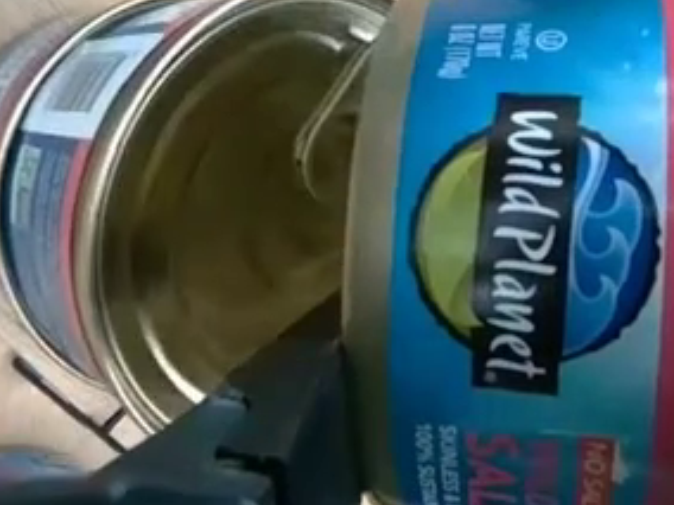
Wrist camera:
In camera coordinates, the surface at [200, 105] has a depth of 0.116 m.
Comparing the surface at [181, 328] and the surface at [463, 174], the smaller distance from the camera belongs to the surface at [463, 174].
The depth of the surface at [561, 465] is 0.082 m.
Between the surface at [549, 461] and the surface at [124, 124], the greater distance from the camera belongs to the surface at [124, 124].
